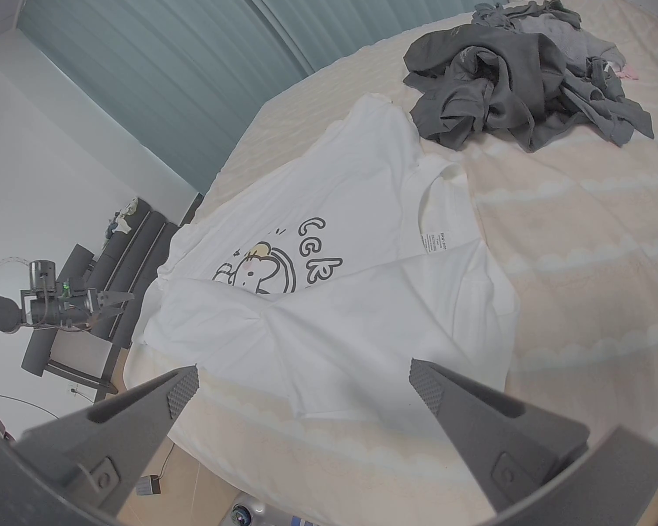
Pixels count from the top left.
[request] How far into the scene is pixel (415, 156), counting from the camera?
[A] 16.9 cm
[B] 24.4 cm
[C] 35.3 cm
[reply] [B] 24.4 cm
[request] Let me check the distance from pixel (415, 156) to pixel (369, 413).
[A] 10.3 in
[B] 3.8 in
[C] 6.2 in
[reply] [A] 10.3 in
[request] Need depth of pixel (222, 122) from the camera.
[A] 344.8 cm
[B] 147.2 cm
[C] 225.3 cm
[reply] [B] 147.2 cm
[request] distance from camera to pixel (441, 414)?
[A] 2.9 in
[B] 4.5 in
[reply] [A] 2.9 in
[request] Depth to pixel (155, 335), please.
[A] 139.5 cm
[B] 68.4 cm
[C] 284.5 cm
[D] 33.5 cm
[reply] [D] 33.5 cm
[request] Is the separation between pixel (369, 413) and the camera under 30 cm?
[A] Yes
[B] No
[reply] [A] Yes
